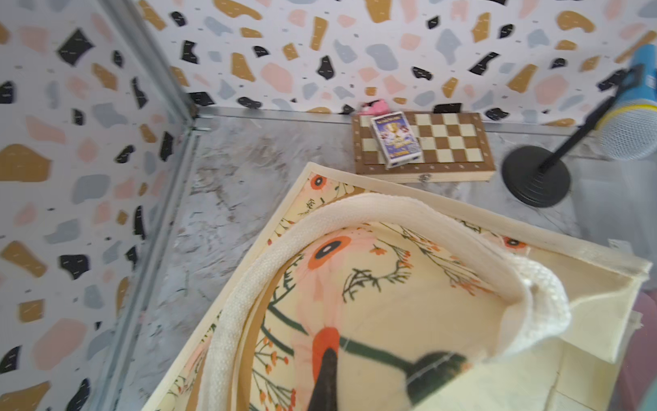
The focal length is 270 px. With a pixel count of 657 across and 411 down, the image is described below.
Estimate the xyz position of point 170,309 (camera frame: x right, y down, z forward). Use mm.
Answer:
(-225, 141, 399)

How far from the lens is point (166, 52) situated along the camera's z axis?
49.3 centimetres

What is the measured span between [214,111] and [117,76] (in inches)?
6.26

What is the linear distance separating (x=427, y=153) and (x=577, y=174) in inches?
10.87

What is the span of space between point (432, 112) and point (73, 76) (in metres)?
0.560

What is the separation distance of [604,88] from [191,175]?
0.747 meters

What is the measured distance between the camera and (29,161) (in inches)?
12.98

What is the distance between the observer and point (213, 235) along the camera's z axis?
44.5 centimetres

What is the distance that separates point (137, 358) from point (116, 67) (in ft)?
1.286

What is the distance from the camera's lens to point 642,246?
15.20 inches

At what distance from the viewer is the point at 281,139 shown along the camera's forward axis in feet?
1.716

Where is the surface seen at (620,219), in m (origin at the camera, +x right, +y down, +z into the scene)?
(0.471, 0.021, 0.408)

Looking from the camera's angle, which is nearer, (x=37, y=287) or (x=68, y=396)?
(x=37, y=287)

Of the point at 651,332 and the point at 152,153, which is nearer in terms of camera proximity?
the point at 651,332

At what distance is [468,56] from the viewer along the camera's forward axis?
449mm

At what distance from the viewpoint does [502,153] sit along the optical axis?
19.47 inches

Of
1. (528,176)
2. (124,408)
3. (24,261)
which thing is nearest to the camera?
(24,261)

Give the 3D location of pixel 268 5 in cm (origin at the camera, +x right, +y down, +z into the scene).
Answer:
(-8.4, -26.9, 41.7)

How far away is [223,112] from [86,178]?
0.254m

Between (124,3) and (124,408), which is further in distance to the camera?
(124,3)

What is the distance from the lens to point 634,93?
0.275m

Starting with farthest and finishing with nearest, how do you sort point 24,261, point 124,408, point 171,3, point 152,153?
point 152,153 > point 171,3 > point 124,408 > point 24,261

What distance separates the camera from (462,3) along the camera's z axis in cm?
38.8
